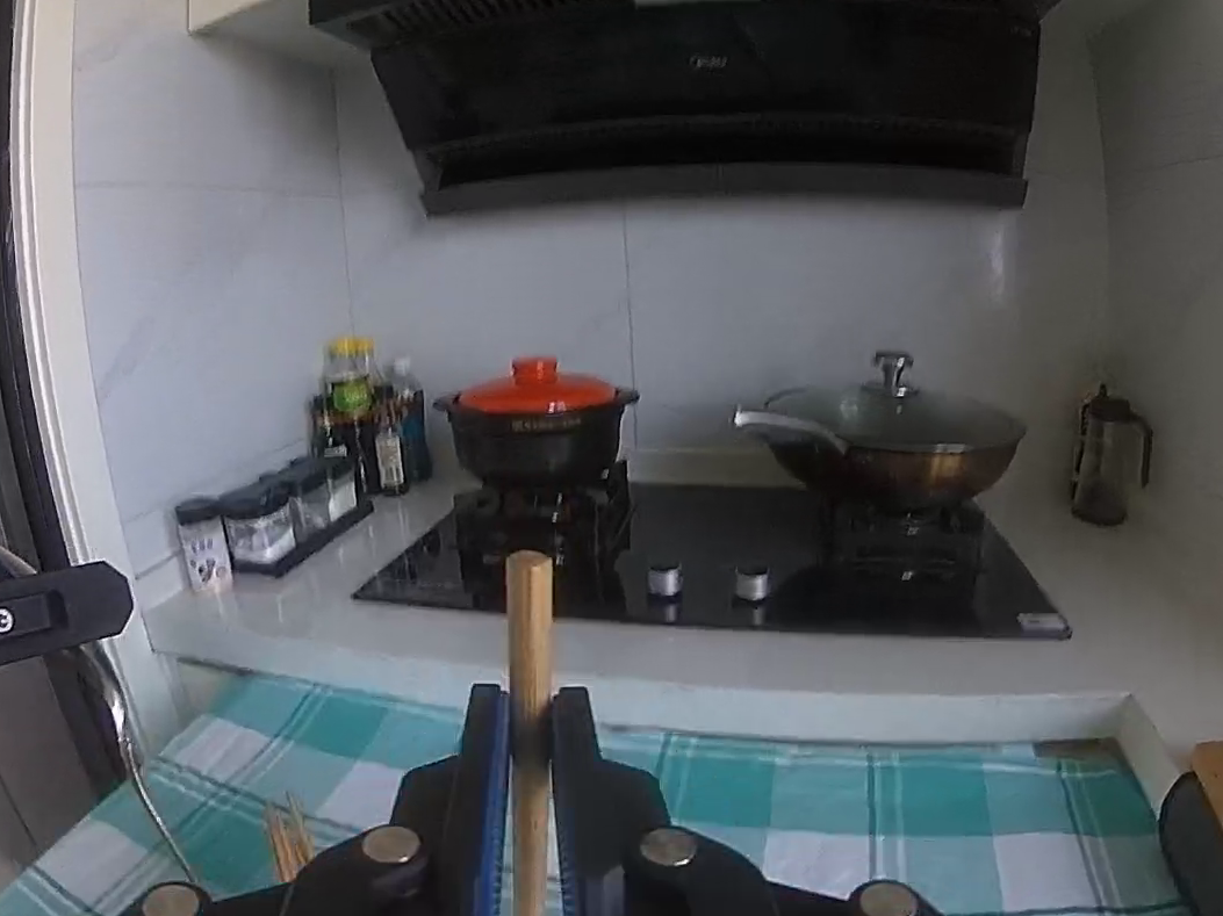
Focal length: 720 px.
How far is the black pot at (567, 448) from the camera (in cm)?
84.4
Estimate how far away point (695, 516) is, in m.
0.896
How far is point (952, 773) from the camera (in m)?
0.461
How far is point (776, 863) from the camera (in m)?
0.423
